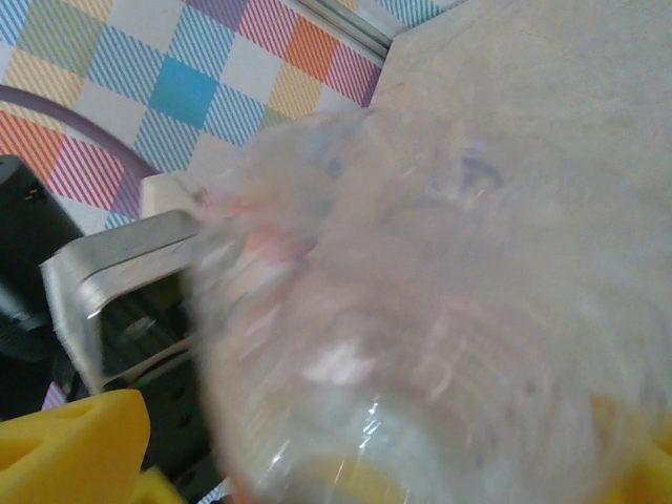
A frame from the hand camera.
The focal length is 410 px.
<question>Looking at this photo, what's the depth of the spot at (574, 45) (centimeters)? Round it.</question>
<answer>I'd estimate 41 centimeters.</answer>
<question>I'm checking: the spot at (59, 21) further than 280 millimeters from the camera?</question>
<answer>Yes</answer>
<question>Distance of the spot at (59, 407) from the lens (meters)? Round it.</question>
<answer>Its depth is about 0.08 meters.</answer>
